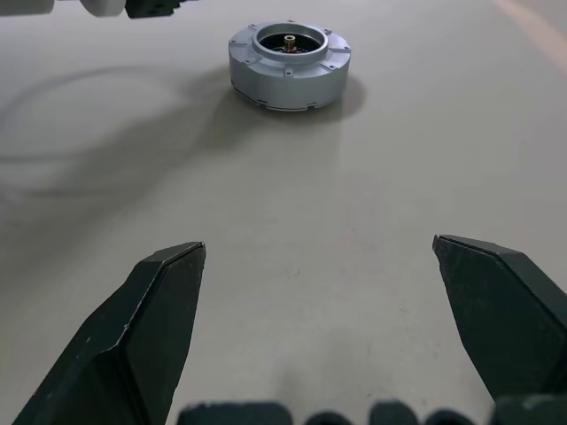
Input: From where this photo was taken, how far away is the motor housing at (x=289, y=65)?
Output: 236 millimeters
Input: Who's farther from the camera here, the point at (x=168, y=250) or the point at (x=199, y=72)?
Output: The point at (x=199, y=72)
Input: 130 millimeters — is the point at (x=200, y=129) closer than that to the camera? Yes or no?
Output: No
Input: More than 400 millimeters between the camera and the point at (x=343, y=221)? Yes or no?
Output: No
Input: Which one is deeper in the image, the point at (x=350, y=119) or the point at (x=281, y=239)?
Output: The point at (x=350, y=119)
